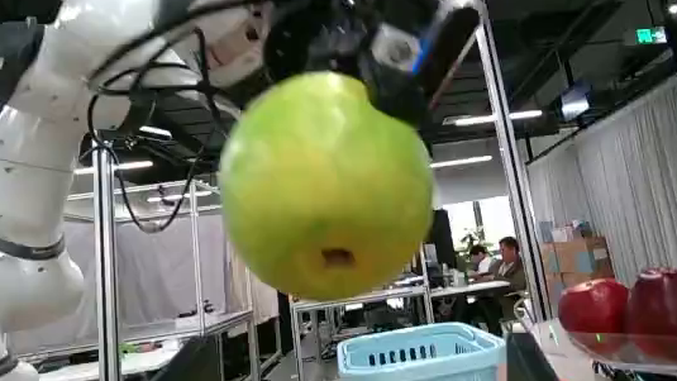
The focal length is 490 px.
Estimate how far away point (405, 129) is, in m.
0.233
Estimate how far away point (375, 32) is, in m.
0.267
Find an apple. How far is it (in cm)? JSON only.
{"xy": [325, 176], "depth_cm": 20.4}
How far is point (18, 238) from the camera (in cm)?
59.5
